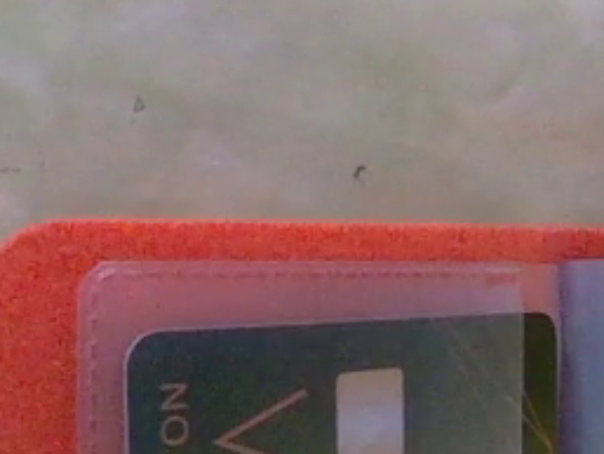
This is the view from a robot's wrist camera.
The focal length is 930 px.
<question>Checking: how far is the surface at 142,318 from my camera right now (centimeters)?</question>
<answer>About 8.9 centimeters</answer>
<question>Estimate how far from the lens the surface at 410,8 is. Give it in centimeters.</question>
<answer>About 12.1 centimeters</answer>
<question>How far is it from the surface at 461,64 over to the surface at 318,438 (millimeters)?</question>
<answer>About 55 millimeters</answer>
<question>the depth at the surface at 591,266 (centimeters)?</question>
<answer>About 11.3 centimeters</answer>
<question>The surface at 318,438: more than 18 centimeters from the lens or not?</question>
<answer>No</answer>
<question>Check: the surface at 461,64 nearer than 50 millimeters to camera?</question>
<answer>No</answer>
